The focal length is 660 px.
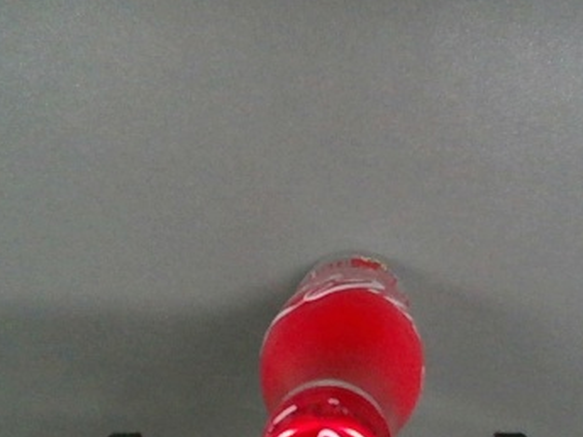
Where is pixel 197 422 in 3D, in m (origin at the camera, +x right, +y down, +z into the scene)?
(-0.045, 0.100, 0.322)

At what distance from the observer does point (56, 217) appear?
1.061 feet

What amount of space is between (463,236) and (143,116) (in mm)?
162

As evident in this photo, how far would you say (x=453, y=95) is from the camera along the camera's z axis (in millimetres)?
302

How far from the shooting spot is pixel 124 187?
0.32 meters

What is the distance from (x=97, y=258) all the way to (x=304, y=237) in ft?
0.33

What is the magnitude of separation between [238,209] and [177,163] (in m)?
0.04

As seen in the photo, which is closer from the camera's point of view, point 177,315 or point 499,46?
point 499,46

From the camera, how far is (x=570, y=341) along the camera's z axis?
30.2cm

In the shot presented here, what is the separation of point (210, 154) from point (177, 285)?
6.5 cm

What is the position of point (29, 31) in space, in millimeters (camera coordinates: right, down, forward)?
(-122, -88, 320)

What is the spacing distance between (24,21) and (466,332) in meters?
0.26

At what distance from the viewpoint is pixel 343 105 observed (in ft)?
1.01

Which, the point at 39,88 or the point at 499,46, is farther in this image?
the point at 39,88

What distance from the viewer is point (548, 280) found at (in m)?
0.30

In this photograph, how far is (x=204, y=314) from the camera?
1.046 ft

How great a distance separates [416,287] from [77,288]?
6.42 inches

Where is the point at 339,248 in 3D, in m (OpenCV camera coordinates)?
(0.023, 0.014, 0.311)

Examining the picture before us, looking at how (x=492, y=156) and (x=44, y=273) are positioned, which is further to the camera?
(x=44, y=273)

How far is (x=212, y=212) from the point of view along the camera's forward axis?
31.6 centimetres

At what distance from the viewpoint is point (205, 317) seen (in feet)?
1.05
